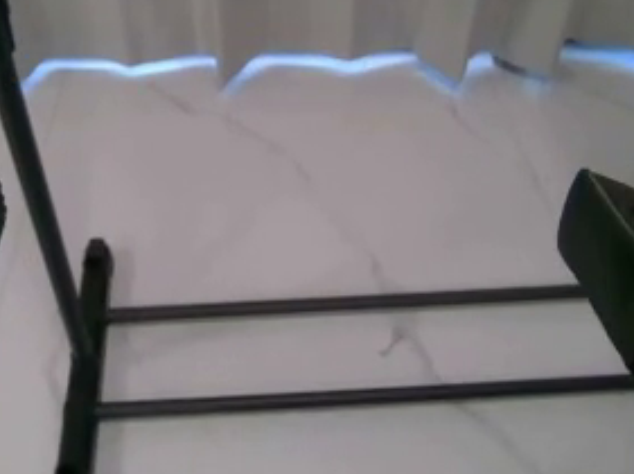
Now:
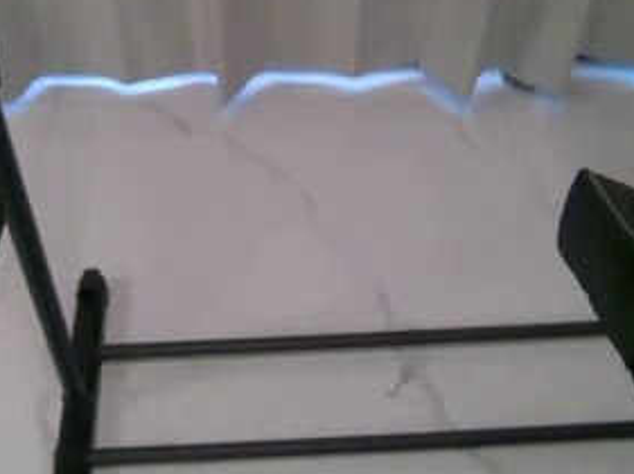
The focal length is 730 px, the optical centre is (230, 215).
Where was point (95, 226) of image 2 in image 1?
[100, 200]
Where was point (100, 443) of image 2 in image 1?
[106, 398]
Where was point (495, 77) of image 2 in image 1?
[486, 60]
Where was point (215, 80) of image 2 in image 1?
[214, 62]
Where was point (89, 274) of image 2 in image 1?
[94, 243]
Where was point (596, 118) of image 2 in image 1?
[583, 98]
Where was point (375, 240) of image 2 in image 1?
[369, 212]
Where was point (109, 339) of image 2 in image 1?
[114, 303]
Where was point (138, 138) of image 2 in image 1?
[141, 119]
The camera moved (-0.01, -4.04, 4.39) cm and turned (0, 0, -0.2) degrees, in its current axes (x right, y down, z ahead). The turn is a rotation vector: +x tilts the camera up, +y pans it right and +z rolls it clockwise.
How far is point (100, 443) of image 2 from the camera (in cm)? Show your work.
Match in image 1: (106, 398)
Lens distortion: small
Corrected for the turn = (106, 398) rotated by (0, 0, 0.2) degrees = (105, 398)
Disparity in y = 398 - 443 = -45 px
Pixels from centre = 398 - 215 = 183 px
Depth = (focal length × move down - pixels from centre × move ahead) / disparity = (730 × (-4.04) - 183 × 4.39) / (-45) = (-2949.2 - 803.37) / (-45) = -3752.57 / (-45) = 83.4 cm
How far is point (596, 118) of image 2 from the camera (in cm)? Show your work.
Match in image 1: (583, 98)
Lens distortion: small
Corrected for the turn = (583, 98) rotated by (0, 0, 0.2) degrees = (583, 99)
Disparity in y = 99 - 118 = -19 px
Pixels from centre = 99 - 215 = -116 px
Depth = (focal length × move down - pixels from centre × move ahead) / disparity = (730 × (-4.04) - (-116) × 4.39) / (-19) = (-2949.2 - (-509.24)) / (-19) = -2439.96 / (-19) = 128.4 cm
